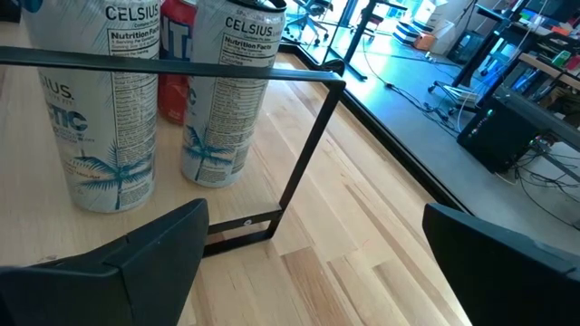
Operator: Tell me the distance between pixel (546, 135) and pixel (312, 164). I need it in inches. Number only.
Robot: 119.1
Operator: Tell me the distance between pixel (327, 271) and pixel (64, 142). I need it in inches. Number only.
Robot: 9.7
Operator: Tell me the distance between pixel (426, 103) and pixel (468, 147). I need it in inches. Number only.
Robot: 26.9
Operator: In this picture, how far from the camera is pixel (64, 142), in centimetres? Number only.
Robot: 17.8
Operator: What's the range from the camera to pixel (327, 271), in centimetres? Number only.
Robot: 29.9
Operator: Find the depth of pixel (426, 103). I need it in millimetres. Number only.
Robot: 3210
